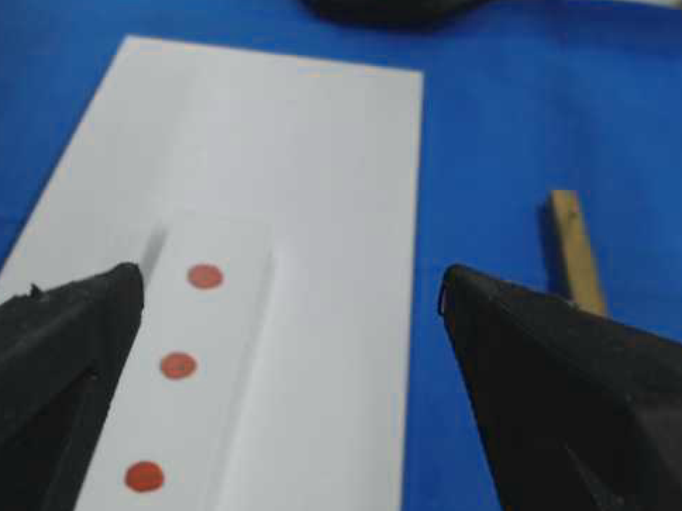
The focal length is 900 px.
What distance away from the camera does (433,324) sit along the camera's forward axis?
1.633 feet

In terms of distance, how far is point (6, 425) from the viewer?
10.7cm

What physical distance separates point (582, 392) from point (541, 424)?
25mm

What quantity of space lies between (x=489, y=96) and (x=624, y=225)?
149 mm

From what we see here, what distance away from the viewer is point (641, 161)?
62.9 cm

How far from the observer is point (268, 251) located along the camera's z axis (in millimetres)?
501

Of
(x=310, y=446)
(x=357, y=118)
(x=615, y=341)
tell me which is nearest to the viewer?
(x=615, y=341)

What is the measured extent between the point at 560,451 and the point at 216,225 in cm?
38.9

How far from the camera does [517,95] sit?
0.670m

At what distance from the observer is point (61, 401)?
138 mm

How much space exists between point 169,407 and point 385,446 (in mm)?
105

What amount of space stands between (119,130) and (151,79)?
0.206 ft

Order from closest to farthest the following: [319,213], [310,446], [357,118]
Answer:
[310,446]
[319,213]
[357,118]

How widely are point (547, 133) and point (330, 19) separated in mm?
202

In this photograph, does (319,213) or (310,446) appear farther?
(319,213)

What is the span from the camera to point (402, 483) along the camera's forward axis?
0.423 m

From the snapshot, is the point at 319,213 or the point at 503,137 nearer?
the point at 319,213

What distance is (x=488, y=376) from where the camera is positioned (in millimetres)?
144

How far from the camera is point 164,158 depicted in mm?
572

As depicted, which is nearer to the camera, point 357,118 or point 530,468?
point 530,468

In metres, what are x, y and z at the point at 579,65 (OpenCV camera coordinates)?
(0.185, -0.147, 0.709)

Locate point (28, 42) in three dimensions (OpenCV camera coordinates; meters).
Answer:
(-0.232, -0.158, 0.653)

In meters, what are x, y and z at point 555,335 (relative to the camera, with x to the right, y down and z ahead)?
(0.028, 0.010, 0.119)
